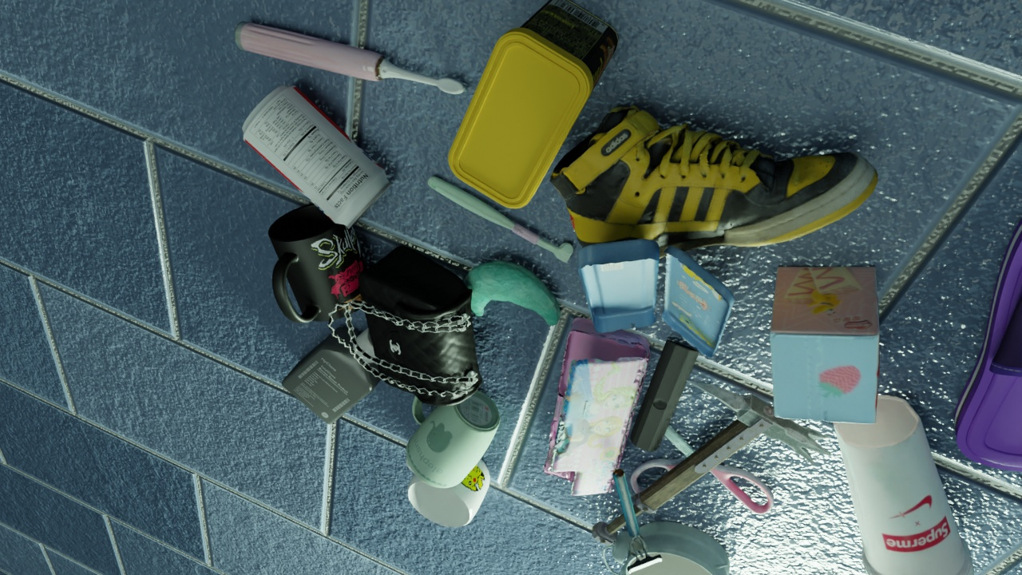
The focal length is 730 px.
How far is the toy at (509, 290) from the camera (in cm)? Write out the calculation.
Endpoints: (467, 286), (555, 297)
True size ~ 8.9 cm
Size in pixels = sqrt((555 - 467)**2 + (297 - 286)**2) = 89 px
Distance = focal length * true size / size in pixels = 730 * 8.9 / 89 = 73.0 cm
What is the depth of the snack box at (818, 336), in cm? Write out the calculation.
Endpoints: (825, 266), (825, 422)
True size ~ 12.8 cm
Size in pixels = 422 - 266 = 156 px
Distance = focal length * true size / size in pixels = 730 * 12.8 / 156 = 59.9 cm
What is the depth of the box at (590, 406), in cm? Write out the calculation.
Endpoints: (613, 332), (573, 496)
True size ~ 17.9 cm
Size in pixels = sqrt((613 - 573)**2 + (496 - 332)**2) = 169 px
Distance = focal length * true size / size in pixels = 730 * 17.9 / 169 = 77.3 cm
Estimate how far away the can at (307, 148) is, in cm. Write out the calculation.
Endpoints: (258, 103), (370, 206)
True size ~ 14.5 cm
Size in pixels = sqrt((370 - 258)**2 + (206 - 103)**2) = 152 px
Distance = focal length * true size / size in pixels = 730 * 14.5 / 152 = 69.6 cm
